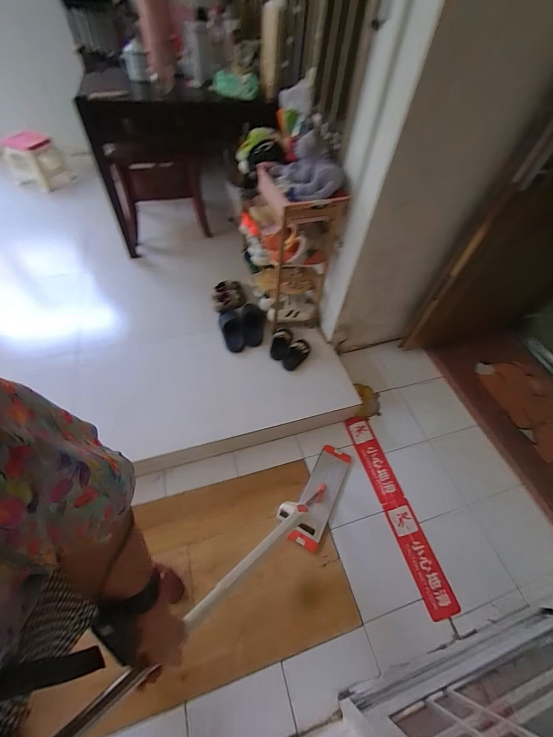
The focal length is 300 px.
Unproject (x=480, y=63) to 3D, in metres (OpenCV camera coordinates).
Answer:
(0.534, -0.796, 0.783)

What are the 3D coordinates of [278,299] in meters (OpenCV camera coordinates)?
(0.009, -0.355, 1.553)

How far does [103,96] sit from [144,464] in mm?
1636

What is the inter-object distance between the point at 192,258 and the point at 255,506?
161.5 centimetres

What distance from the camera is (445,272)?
127.2cm

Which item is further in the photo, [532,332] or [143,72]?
[532,332]

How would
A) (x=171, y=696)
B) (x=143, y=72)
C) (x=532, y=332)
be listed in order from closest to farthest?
(x=171, y=696)
(x=143, y=72)
(x=532, y=332)

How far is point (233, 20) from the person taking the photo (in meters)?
1.768

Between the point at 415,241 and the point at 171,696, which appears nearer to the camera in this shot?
the point at 171,696

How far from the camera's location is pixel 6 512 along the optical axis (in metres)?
0.217

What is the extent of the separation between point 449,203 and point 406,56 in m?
0.465

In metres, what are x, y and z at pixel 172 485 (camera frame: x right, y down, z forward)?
(-0.420, 0.474, 1.209)

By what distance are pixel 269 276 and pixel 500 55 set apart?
40.24 inches

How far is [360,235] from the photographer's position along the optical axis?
1192 millimetres

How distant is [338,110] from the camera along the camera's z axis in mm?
1147

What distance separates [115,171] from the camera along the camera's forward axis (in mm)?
1649

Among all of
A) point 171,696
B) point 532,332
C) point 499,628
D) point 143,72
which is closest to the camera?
point 171,696

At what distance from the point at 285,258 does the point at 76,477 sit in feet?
3.904

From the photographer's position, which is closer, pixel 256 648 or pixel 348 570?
pixel 256 648

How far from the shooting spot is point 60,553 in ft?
0.961

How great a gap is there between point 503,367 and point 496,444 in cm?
47.0

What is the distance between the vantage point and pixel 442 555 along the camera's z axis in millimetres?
1146

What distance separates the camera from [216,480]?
48.90 inches
